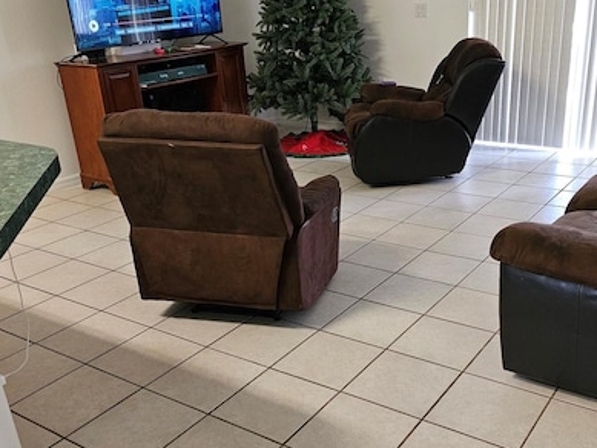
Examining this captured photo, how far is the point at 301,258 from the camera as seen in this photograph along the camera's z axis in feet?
8.63

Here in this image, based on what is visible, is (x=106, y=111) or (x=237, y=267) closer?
(x=237, y=267)

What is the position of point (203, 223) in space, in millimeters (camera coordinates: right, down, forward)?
(-383, 0, 2646)

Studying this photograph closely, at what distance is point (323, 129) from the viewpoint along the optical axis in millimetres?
6135

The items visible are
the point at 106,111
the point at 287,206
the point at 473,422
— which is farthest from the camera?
the point at 106,111

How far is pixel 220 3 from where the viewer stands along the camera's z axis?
5949 mm

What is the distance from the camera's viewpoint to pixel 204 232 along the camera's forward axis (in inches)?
105

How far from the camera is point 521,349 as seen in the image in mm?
2110

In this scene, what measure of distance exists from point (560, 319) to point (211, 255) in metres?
1.41

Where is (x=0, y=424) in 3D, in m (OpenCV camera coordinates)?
(-0.68, 0.46, 1.51)

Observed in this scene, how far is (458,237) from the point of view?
3580 mm

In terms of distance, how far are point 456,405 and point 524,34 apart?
379 centimetres

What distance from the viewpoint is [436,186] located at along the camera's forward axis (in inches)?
178

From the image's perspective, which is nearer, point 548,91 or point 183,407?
point 183,407

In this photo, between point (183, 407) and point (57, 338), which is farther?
point (57, 338)

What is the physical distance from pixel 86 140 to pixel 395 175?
229 centimetres

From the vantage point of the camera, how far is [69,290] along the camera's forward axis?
3.28m

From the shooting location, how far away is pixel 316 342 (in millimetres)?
2584

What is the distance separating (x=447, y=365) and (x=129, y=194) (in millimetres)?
1435

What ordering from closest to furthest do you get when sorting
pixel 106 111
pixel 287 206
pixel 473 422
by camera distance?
1. pixel 473 422
2. pixel 287 206
3. pixel 106 111

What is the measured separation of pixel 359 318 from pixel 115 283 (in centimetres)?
132

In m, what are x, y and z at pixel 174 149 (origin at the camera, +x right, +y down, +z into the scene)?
(-0.46, -0.27, 2.45)

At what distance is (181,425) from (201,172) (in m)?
0.93
